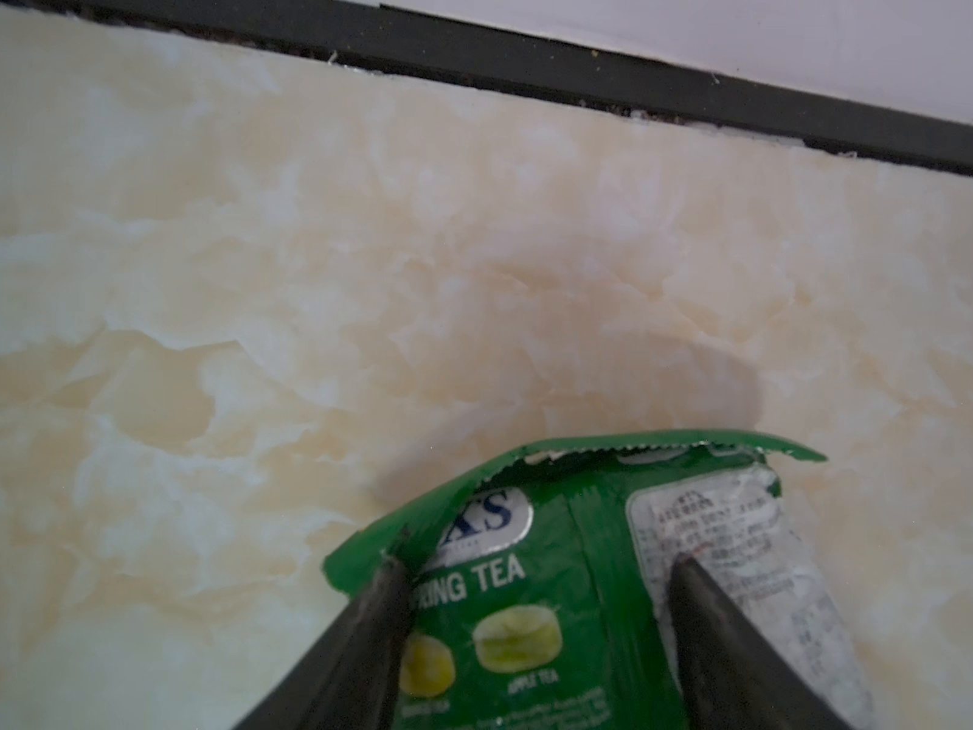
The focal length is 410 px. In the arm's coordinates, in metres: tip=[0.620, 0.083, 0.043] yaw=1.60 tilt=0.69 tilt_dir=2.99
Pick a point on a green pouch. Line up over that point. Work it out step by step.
Green pouch: pixel (537, 645)
Where the gripper would land: (540, 584)
Gap right in the picture: about -0.004 m
Gap up in the picture: about -0.004 m
Picture right, in the arm's axes = (cos(yaw), sin(yaw)) = (cos(1.60), sin(1.60)) = (-0.029, 1.000)
Picture up, in the arm's axes = (-sin(yaw), cos(yaw)) = (-1.000, -0.029)
Move = gap right * picture right + gap up * picture up = -0.004 * (-0.029, 1.000) + (-0.004) * (-1.000, -0.029) = (0.004, -0.004) m
New position = tip + move = (0.620, 0.083) + (0.004, -0.004) = (0.624, 0.079) m
Length of the move = sqrt(0.004^2 + (-0.004)^2) = 0.006 m
Lined up to begin with (within 0.02 m)? 0.006 < 0.02, so yes
